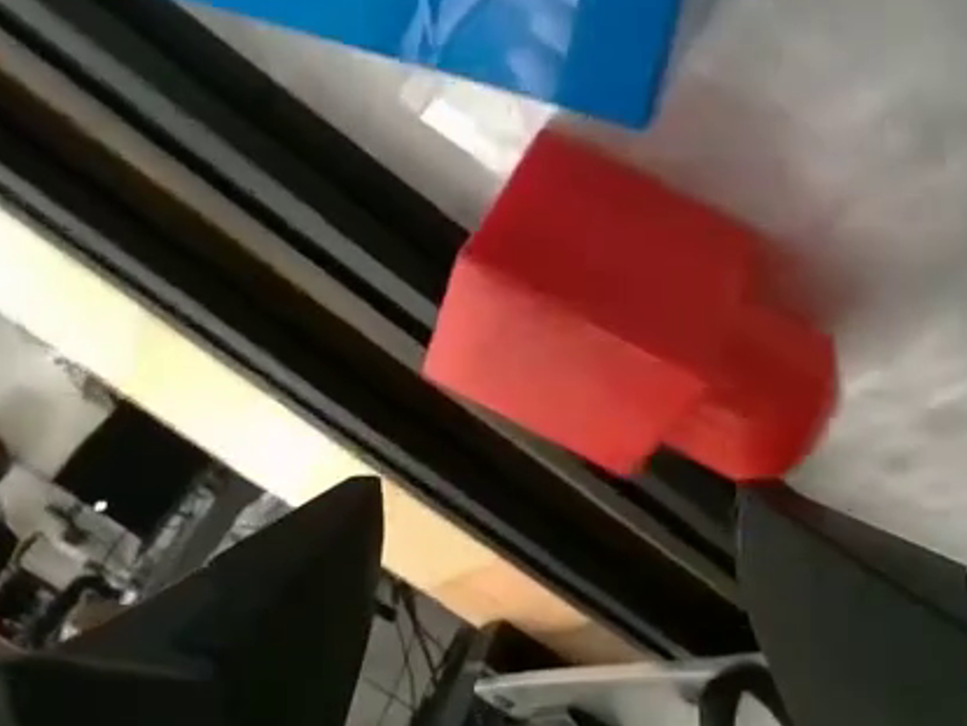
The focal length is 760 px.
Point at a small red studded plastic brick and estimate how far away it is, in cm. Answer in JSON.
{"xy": [627, 320], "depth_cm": 9.9}
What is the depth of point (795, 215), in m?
0.107
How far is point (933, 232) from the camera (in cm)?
10.0
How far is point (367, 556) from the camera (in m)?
0.098
